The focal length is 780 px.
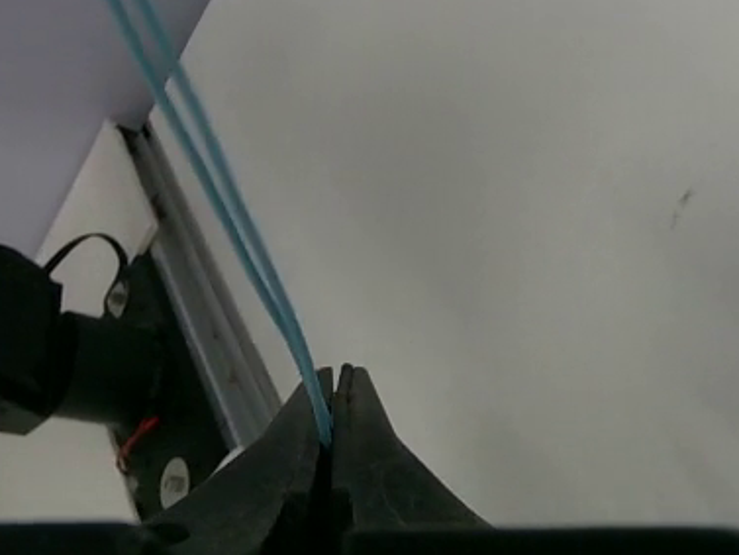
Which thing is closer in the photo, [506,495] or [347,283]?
[506,495]

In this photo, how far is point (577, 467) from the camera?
24.8 cm

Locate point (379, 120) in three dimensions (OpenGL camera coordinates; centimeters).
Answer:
(0.5, 7.6, -37.9)

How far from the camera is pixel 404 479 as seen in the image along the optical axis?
9.1 centimetres

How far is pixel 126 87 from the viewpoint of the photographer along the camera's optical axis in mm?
661

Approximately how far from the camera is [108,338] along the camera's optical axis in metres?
0.440

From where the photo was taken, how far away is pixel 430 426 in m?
0.302

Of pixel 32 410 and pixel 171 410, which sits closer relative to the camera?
pixel 32 410

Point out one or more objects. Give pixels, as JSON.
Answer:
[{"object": "cable", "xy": [197, 163]}]

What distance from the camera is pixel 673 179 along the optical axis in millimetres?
248

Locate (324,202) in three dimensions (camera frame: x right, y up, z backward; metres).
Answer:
(-0.023, 0.038, -0.398)

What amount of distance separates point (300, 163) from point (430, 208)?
0.377 feet

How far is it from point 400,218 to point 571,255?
0.097 m

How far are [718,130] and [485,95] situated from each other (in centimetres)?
10.9

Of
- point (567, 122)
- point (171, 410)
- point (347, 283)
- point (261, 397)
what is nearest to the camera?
point (567, 122)

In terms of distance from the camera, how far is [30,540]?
33 millimetres

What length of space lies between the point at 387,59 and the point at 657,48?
0.509 feet

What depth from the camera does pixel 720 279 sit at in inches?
8.96
